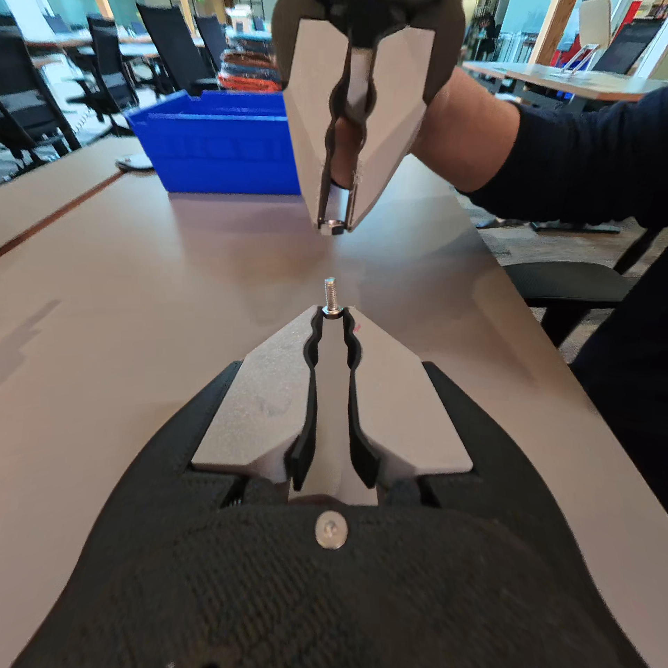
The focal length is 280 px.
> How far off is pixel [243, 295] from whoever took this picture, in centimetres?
28.5 cm
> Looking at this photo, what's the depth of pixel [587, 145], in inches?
10.7 in
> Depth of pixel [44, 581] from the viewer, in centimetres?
13.7 cm
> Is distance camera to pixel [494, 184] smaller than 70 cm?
Yep
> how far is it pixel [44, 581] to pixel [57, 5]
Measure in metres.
8.699 m
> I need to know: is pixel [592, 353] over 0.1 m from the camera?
Yep
